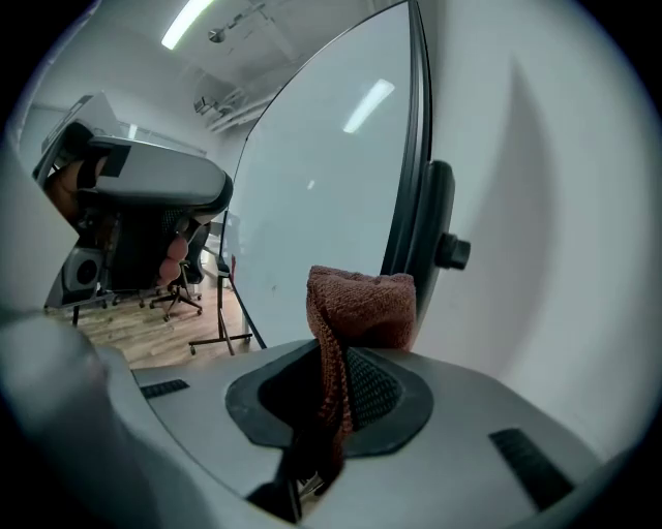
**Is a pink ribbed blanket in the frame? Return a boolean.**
False

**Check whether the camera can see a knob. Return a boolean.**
True

